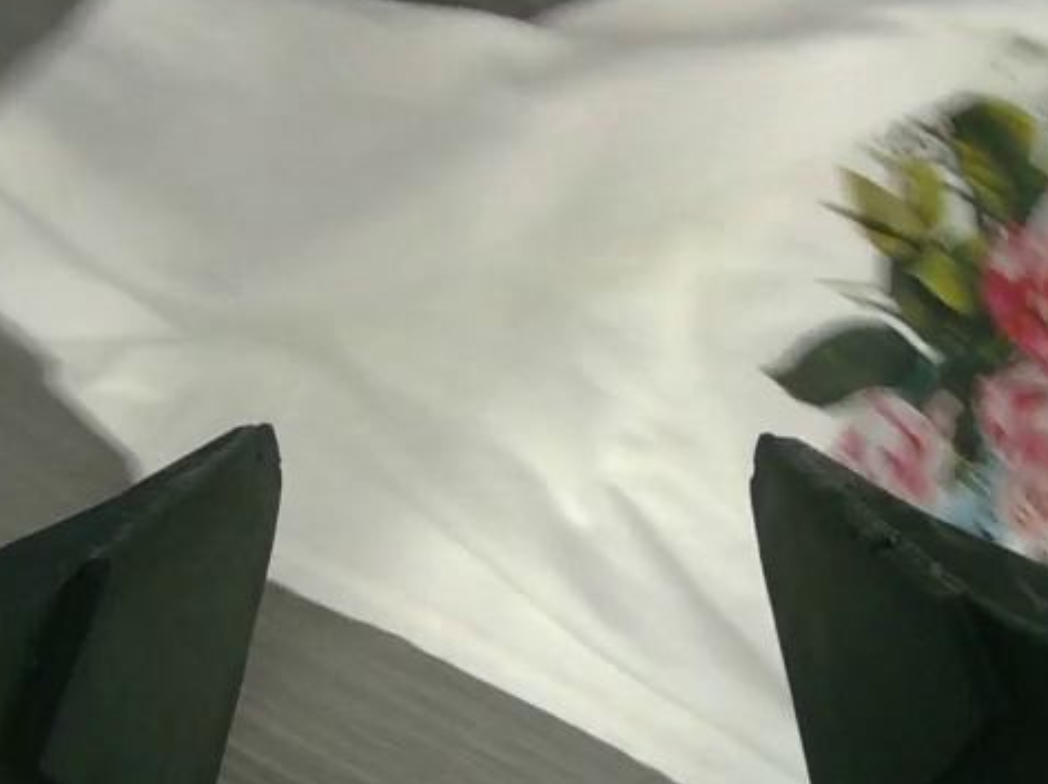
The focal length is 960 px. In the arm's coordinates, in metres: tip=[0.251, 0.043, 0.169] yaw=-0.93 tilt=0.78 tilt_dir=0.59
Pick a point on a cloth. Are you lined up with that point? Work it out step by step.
Cloth: at (962, 189)
Where the gripper would land if lowered vertically: (489, 343)
Offset right in the image ≈ 0.152 m
Offset up in the image ≈ 0.050 m
Image right, in the arm's axes = (cos(yaw), sin(yaw)) = (cos(-0.93), sin(-0.93)) = (0.598, -0.802)
Image up, in the arm's axes = (-sin(yaw), cos(yaw)) = (0.802, 0.598)
Move = offset right × image right + offset up × image up = 0.152 × (0.598, -0.802) + 0.050 × (0.802, 0.598) = (0.131, -0.092) m
New position = tip + move = (0.251, 0.043) + (0.131, -0.092) = (0.382, -0.049) m
Distance to move = √(0.131² + (-0.092)²) = 0.160 m
Lined up (within 0.02 m)? 0.160 ≥ 0.02, so no
